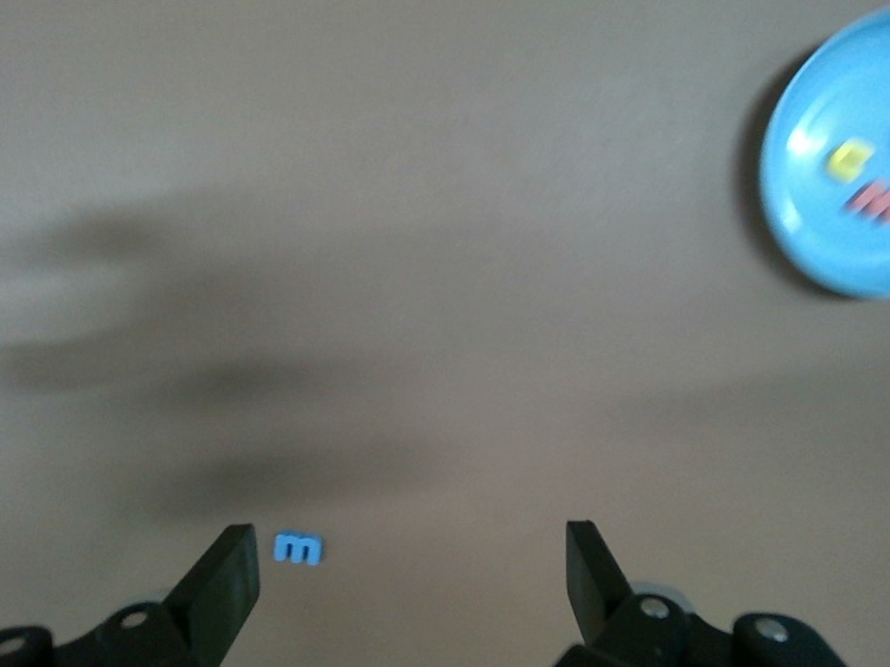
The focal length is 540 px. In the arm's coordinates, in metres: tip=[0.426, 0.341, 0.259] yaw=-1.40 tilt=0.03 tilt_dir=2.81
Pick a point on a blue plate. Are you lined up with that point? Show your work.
Blue plate: pixel (832, 110)
Going straight down, the gripper lands at: (436, 363)
Gap right in the picture ≈ 0.293 m
Gap up in the picture ≈ 0.187 m
Picture right, in the arm's axes = (cos(yaw), sin(yaw)) = (cos(-1.40), sin(-1.40)) = (0.170, -0.985)
Picture up, in the arm's axes = (-sin(yaw), cos(yaw)) = (0.985, 0.170)
Move = gap right · picture right + gap up · picture up = 0.293 · (0.170, -0.985) + 0.187 · (0.985, 0.170) = (0.234, -0.257) m
Target = tip + move = (0.426, 0.341) + (0.234, -0.257) = (0.660, 0.084) m
Distance to move = √(0.234² + (-0.257)²) = 0.348 m
Lined up (within 0.02 m)? 0.348 ≥ 0.02, so no
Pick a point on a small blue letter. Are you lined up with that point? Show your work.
Small blue letter: pixel (301, 548)
Going straight down, the gripper lands at: (436, 363)
Gap right in the picture ≈ -0.112 m
Gap up in the picture ≈ -0.152 m
Picture right, in the arm's axes = (cos(yaw), sin(yaw)) = (cos(-1.40), sin(-1.40)) = (0.170, -0.985)
Picture up, in the arm's axes = (-sin(yaw), cos(yaw)) = (0.985, 0.170)
Move = gap right · picture right + gap up · picture up = -0.112 · (0.170, -0.985) + (-0.152) · (0.985, 0.170) = (-0.169, 0.084) m
Target = tip + move = (0.426, 0.341) + (-0.169, 0.084) = (0.257, 0.425) m
Distance to move = √((-0.169)² + 0.084²) = 0.189 m
Lined up (within 0.02 m)? 0.189 ≥ 0.02, so no
